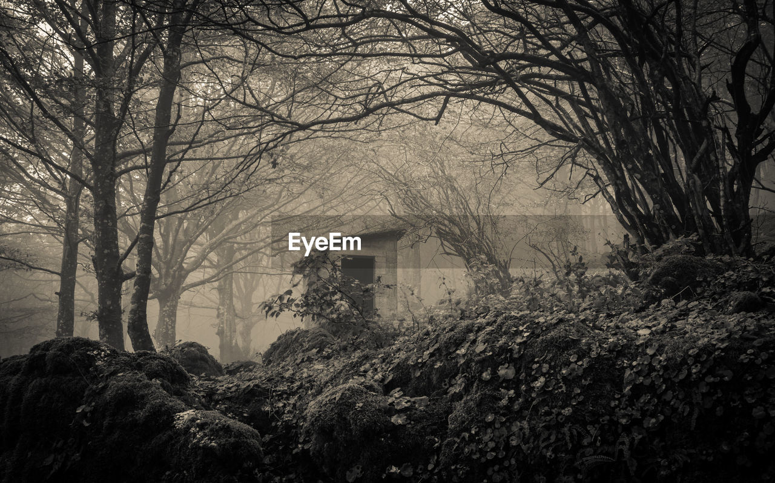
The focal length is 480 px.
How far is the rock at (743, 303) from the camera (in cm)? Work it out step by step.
Endpoints: (728, 303), (762, 301)
Real size ≈ 23.4 cm
Apparent size = sqrt((762 - 728)^2 + (303 - 301)^2) = 34 px
Distance = focal length * real size / apparent size = 480 * 23.4 / 34 = 330.4 cm
